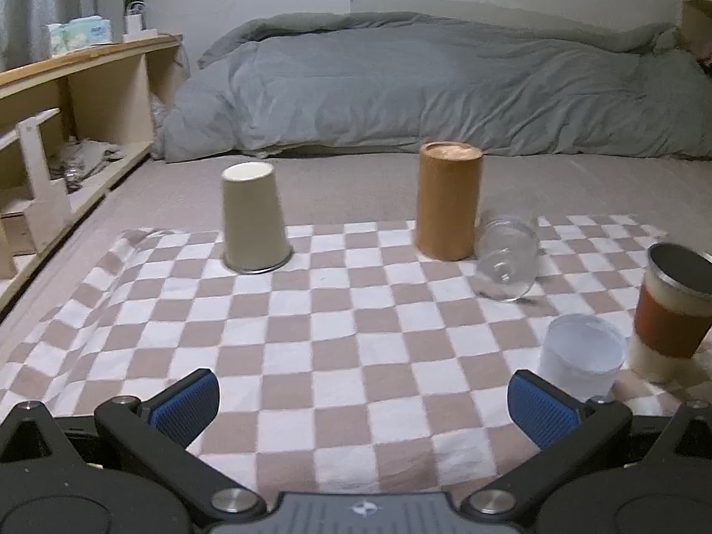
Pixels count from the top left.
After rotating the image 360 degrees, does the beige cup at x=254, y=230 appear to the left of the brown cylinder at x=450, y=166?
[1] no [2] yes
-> 2
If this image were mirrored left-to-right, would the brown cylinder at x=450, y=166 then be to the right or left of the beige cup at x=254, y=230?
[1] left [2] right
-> 1
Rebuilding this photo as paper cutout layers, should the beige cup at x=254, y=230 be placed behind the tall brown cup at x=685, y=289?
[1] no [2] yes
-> 2
